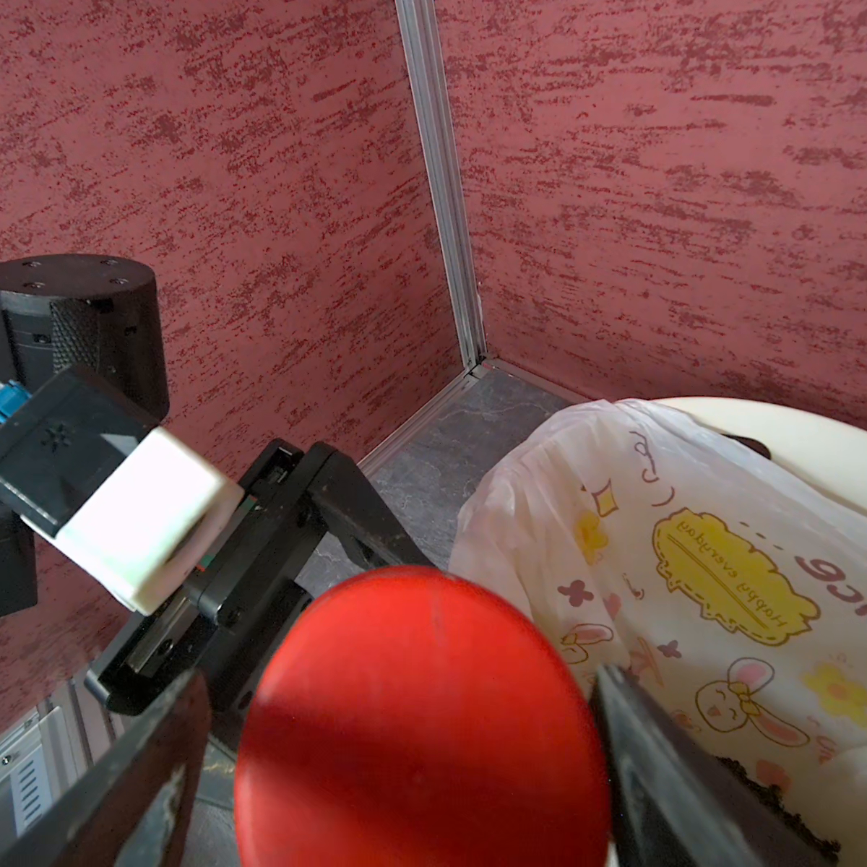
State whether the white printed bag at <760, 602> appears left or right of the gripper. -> right
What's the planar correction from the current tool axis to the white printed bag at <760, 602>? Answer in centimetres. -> 24.2 centimetres right; 15.6 centimetres down
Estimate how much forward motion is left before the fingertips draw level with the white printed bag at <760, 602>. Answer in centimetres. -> 18.0 centimetres
